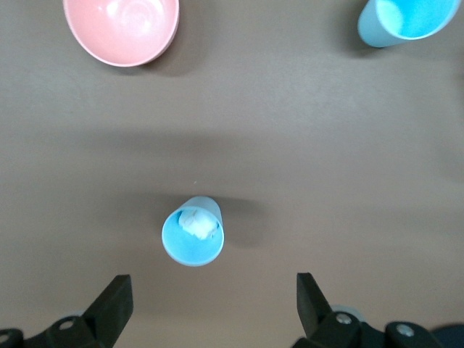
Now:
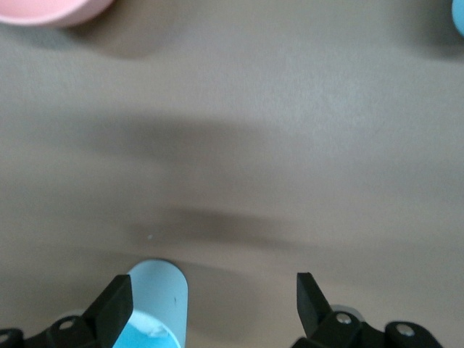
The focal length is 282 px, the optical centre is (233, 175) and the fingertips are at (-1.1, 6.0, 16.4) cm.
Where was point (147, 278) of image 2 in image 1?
[197, 202]
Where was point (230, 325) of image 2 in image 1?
[249, 236]
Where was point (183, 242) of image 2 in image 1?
[216, 183]
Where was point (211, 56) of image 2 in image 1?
[224, 70]
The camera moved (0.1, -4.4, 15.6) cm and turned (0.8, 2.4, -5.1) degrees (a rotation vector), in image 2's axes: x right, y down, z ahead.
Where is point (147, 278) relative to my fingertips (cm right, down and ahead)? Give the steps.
Match in image 1: (197, 202)
Lens distortion: small
Without the rotation = (197, 202) rotated by (-0.8, -2.4, 5.1) degrees = (182, 202)
Parallax in y = 202 - 278 = -76 px
Pixels from centre = 202 - 175 = 27 px
Depth = (focal length · move down - pixels from centre · move ahead) / parallax = (282 · (-4.4) - 27 · 15.6) / (-76) = (-1240.8 - 421.2) / (-76) = -1662 / (-76) = 21.9 cm
Right of the camera = (x - centre x) · depth / focal length = (147 - 233) · 21.9 / 282 = -6.7 cm
Down from the camera = (y - centre y) · depth / focal length = (278 - 175) · 21.9 / 282 = 8.0 cm
Offset = (right, down, depth) - fingertips = (-6.7, 8.0, 21.9) - (-1.1, 6.0, 16.4) = (-5.6, 2.0, 5.5) cm
Between the fingers? no
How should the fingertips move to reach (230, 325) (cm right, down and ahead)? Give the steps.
Match in image 1: (249, 236)
Lens distortion: small
Without the rotation = (249, 236) rotated by (-0.8, -2.4, 5.1) degrees = (232, 241)
Parallax in y = 241 - 325 = -84 px
Pixels from centre = 241 - 175 = 66 px
Depth = (focal length · move down - pixels from centre · move ahead) / parallax = (282 · (-4.4) - 66 · 15.6) / (-84) = (-1240.8 - 1029.6) / (-84) = -2270.4 / (-84) = 27.0 cm
Right of the camera = (x - centre x) · depth / focal length = (230 - 233) · 27.0 / 282 = -0.3 cm
Down from the camera = (y - centre y) · depth / focal length = (325 - 175) · 27.0 / 282 = 14.4 cm
Offset = (right, down, depth) - fingertips = (-0.3, 14.4, 27.0) - (-1.1, 6.0, 16.4) = (0.8, 8.4, 10.6) cm
Between the fingers? no
